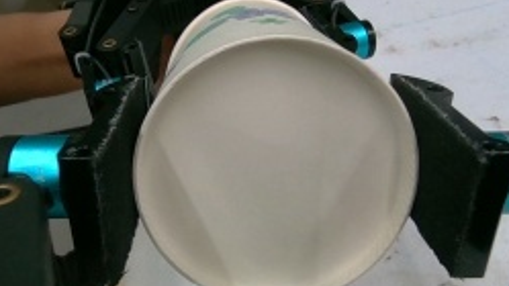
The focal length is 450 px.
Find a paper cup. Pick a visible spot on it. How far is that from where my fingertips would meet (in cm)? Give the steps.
Where the fingertips would meet: at (267, 160), depth ≈ 11.2 cm
Paper cup: at (276, 156), depth ≈ 8.3 cm
Forward = object depth − fingertip depth = 8.3 − 11.2 = -2.9 cm
Right of the fingertips ≈ -0.1 cm
Down from the fingertips ≈ -0.2 cm
Straight-line distance = √(forward² + right² + down²) = √((-2.9)² + (-0.1)² + (-0.2)²) = 2.9 cm
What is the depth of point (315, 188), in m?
0.085
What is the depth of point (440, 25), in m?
0.426
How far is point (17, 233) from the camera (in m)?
0.061
